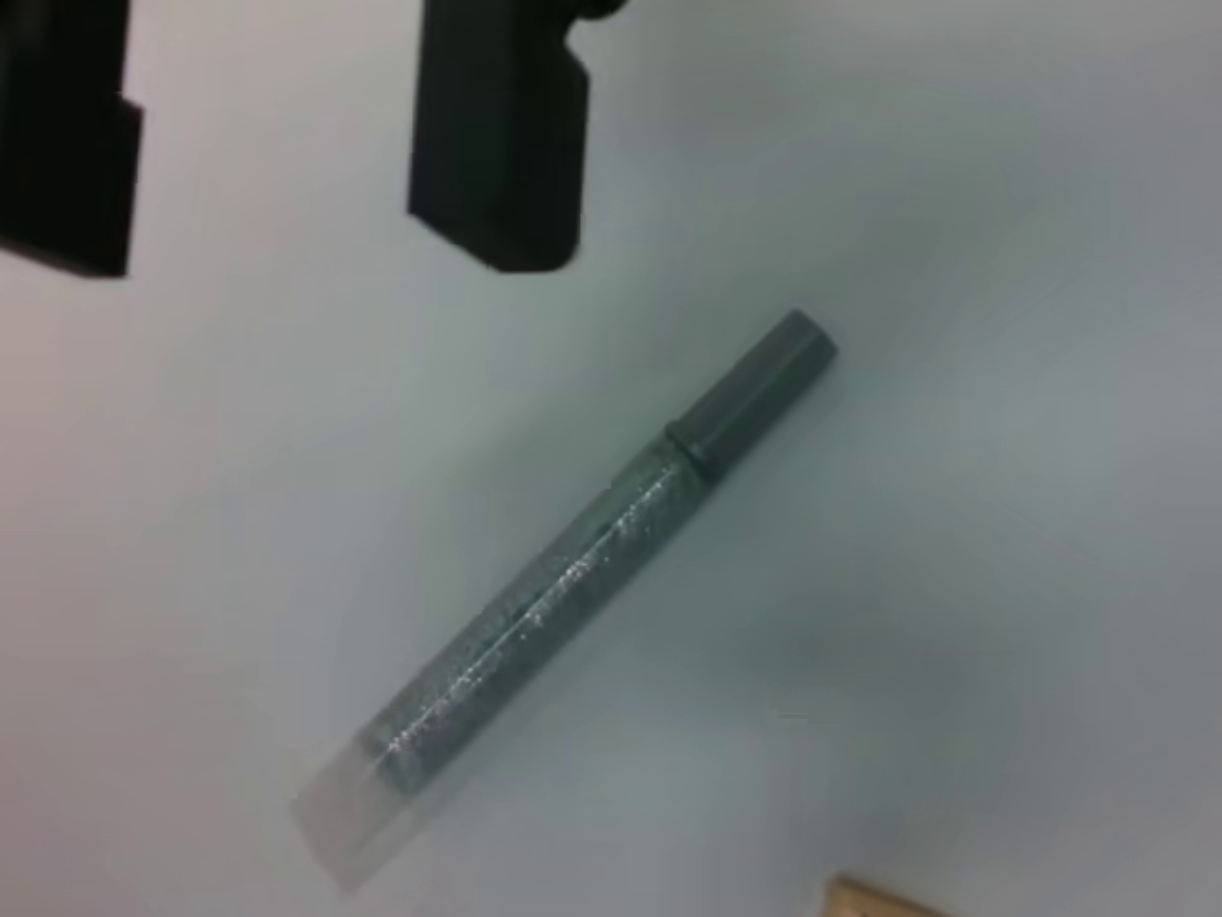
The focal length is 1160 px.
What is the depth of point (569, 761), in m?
0.21
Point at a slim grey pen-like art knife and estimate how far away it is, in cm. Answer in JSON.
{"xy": [472, 679], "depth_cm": 20.7}
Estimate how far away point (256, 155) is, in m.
0.24
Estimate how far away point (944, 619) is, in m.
0.20
